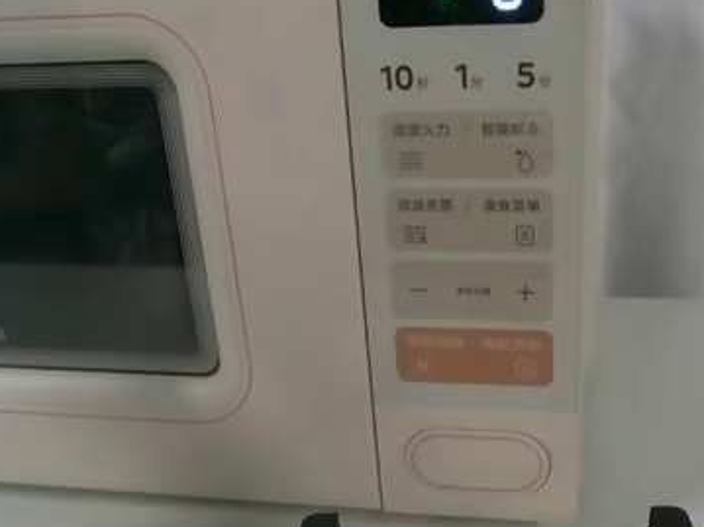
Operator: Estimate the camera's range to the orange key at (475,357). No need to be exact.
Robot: 29 cm
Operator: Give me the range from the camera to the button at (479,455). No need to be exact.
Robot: 30 cm
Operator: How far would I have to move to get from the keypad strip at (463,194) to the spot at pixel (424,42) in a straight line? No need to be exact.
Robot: 5 cm
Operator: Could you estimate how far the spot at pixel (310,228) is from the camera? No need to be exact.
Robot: 29 cm
